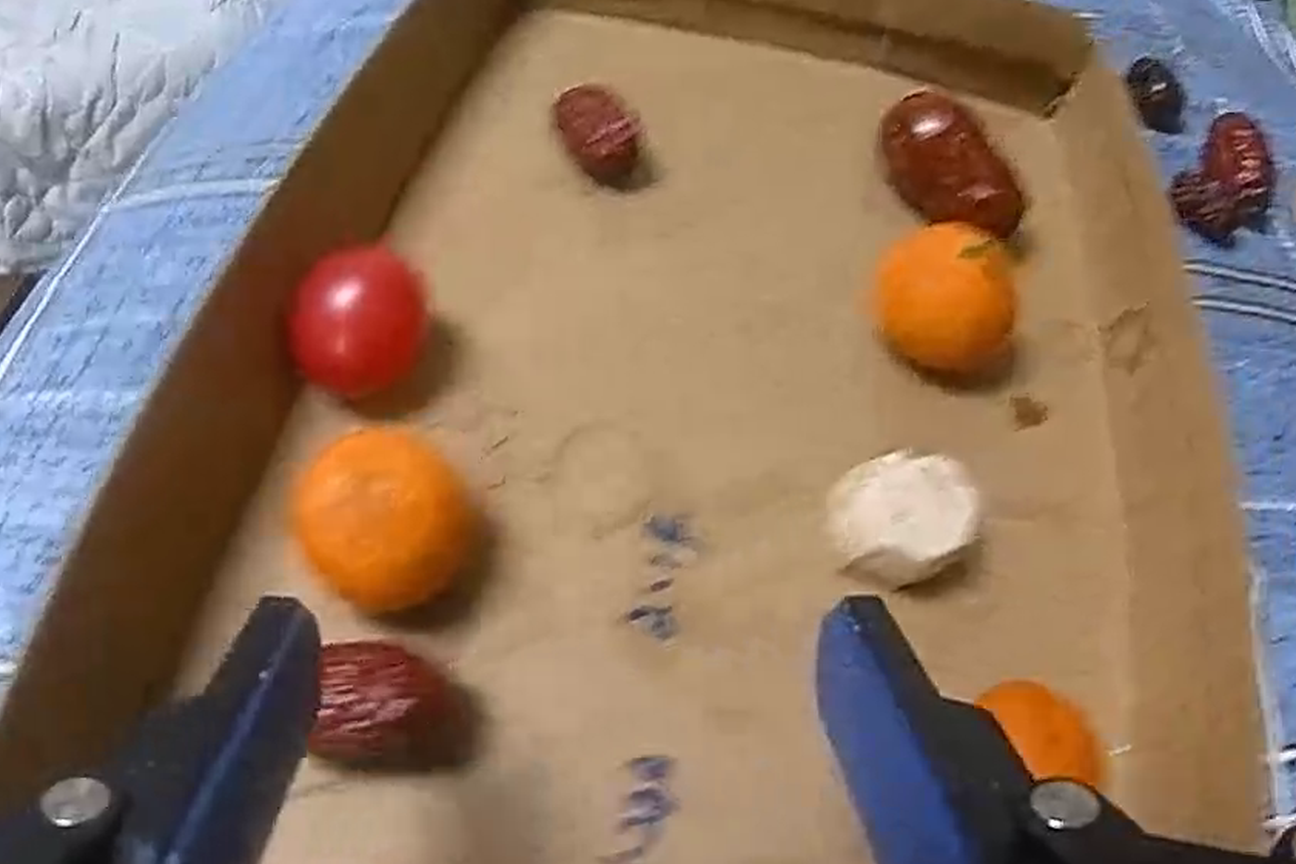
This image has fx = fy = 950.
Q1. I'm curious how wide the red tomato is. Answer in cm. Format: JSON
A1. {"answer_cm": 2.8}

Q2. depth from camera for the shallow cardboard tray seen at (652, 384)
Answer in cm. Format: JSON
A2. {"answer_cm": 20.7}

